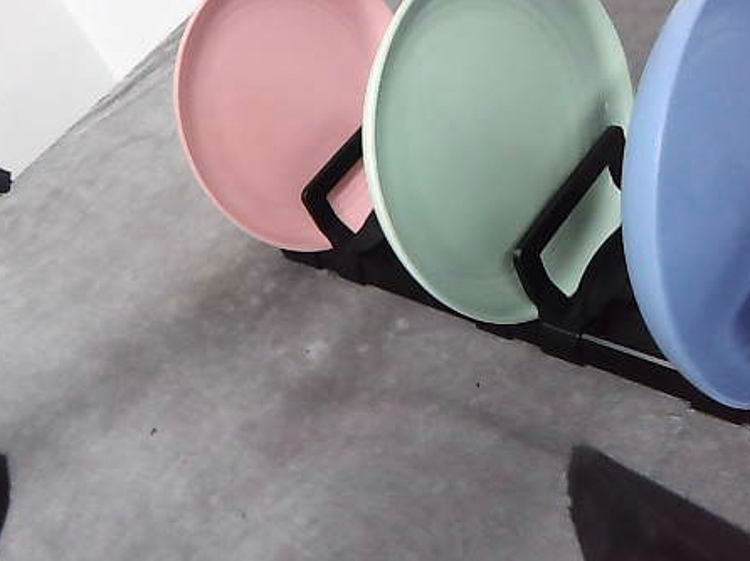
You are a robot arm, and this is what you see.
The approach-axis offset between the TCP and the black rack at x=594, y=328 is 27.1cm.
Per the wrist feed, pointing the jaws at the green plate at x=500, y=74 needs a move up.
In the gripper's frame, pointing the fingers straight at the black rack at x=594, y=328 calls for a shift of 16.5cm to the right and 9.5cm down.
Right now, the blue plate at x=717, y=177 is 28.7cm from the gripper tips.
